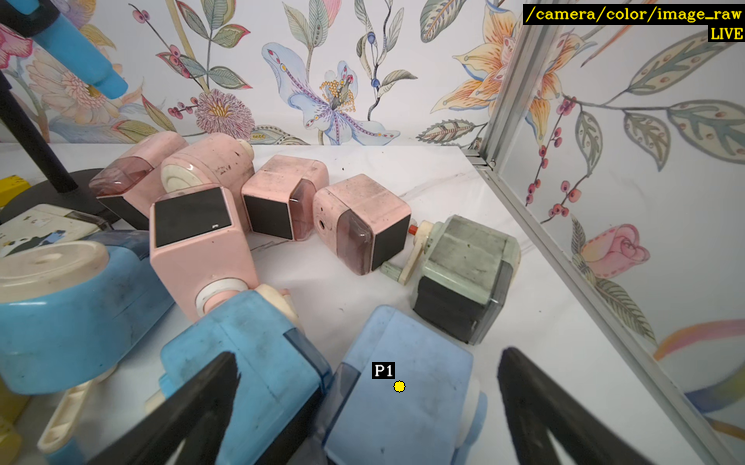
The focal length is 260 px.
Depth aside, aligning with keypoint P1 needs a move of 1.7 centimeters right and 3.7 centimeters down.
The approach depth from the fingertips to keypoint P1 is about 1.9 centimeters.
